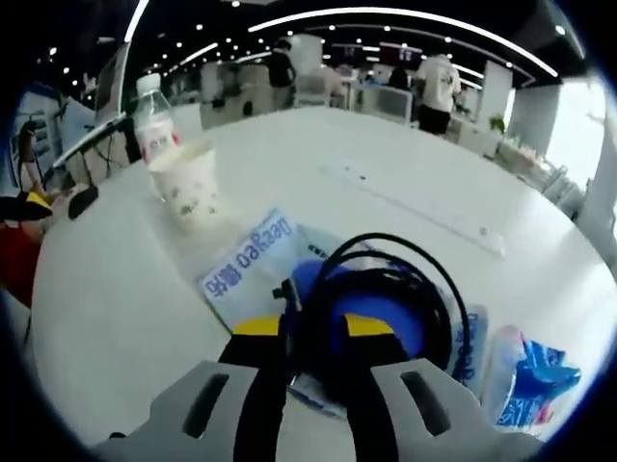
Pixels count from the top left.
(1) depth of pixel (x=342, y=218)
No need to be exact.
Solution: approximately 9 in
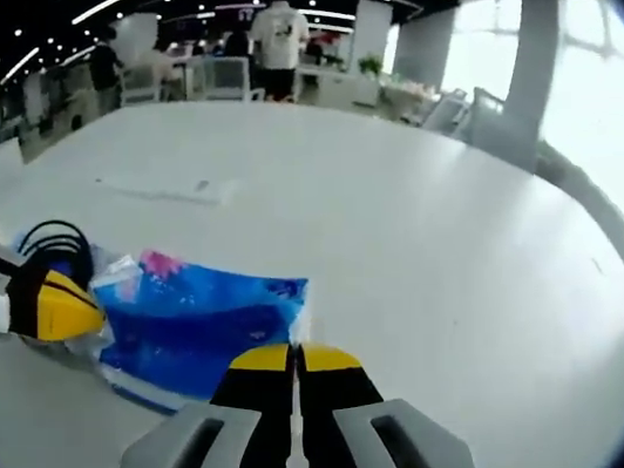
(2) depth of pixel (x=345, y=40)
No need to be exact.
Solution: approximately 141 in
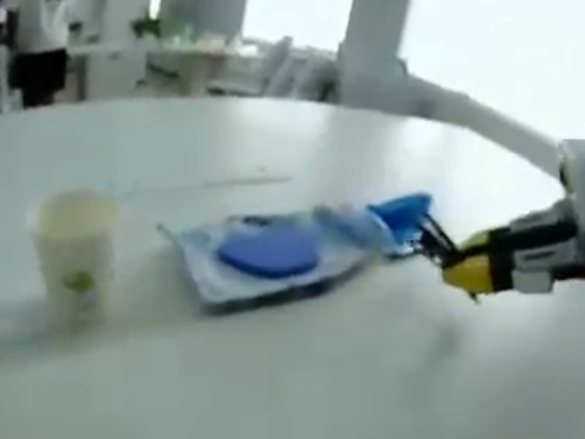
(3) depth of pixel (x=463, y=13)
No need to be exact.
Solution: approximately 89 in
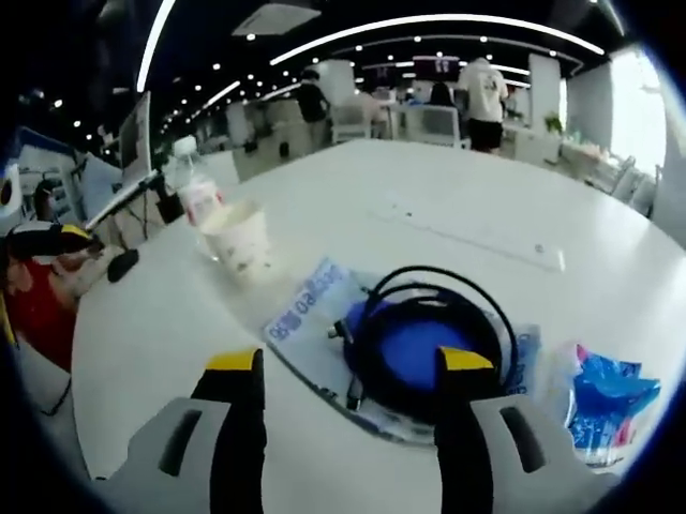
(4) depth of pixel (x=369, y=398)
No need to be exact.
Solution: approximately 5 in
